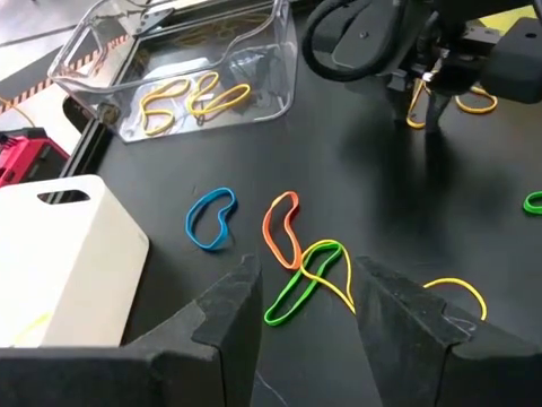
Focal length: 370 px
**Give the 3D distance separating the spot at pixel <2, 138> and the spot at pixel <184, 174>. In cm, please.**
145.6 cm

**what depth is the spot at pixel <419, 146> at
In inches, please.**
12.7 in

